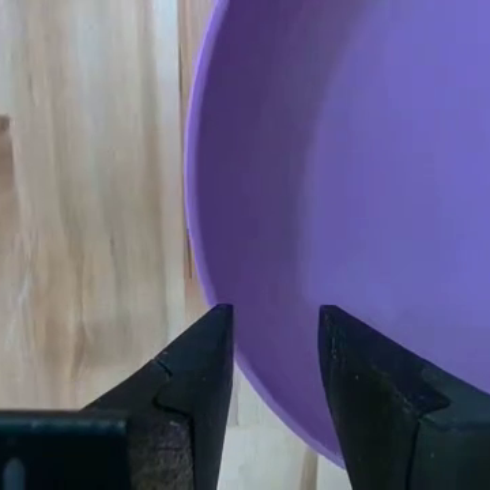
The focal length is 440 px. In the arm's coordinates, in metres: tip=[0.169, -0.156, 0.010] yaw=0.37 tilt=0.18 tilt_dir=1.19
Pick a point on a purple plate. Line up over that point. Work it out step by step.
Purple plate: pixel (430, 136)
Spot straight below the gripper: (265, 296)
Offset right in the image ≈ 0.054 m
Offset up in the image ≈ 0.047 m
Image right, in the arm's axes = (cos(yaw), sin(yaw)) = (cos(0.37), sin(0.37)) = (0.932, 0.362)
Image up, in the arm's axes = (-sin(yaw), cos(yaw)) = (-0.362, 0.932)
Move = offset right × image right + offset up × image up = 0.054 × (0.932, 0.362) + 0.047 × (-0.362, 0.932) = (0.033, 0.063) m
Target = tip + move = (0.169, -0.156) + (0.033, 0.063) = (0.202, -0.093) m
Distance to move = √(0.033² + 0.063²) = 0.071 m
Lined up before moving (within 0.02 m)? 0.071 ≥ 0.02, so no
